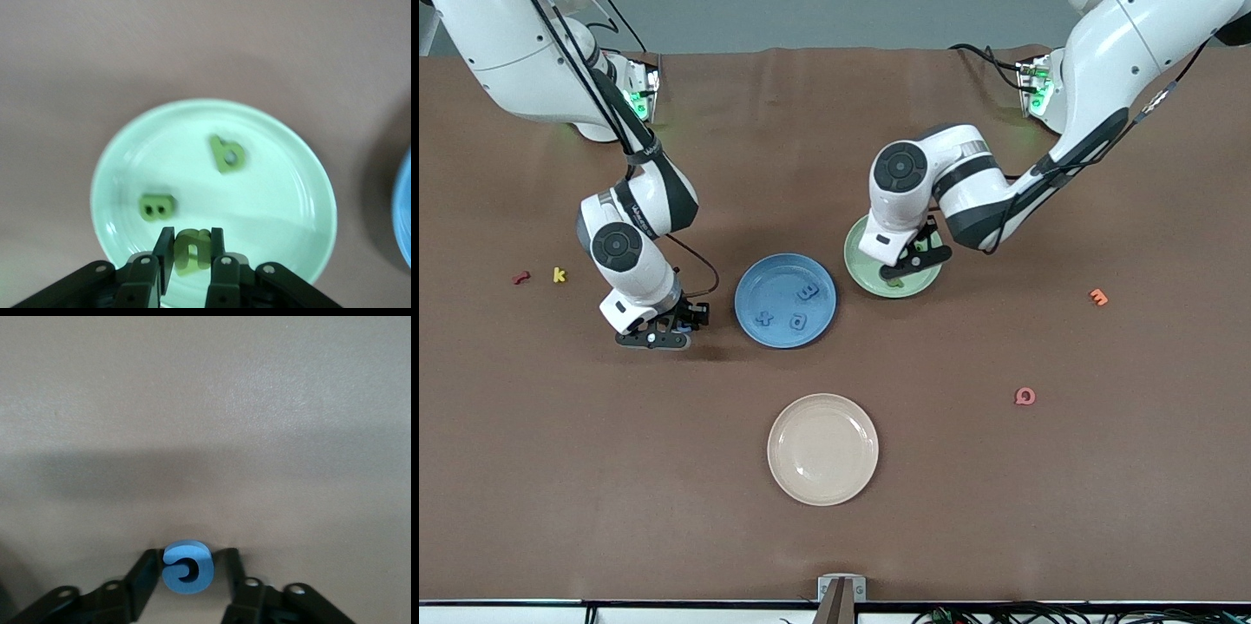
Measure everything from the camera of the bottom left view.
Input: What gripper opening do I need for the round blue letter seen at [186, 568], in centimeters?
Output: 3.0 cm.
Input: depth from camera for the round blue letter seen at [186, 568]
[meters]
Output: 0.148 m.
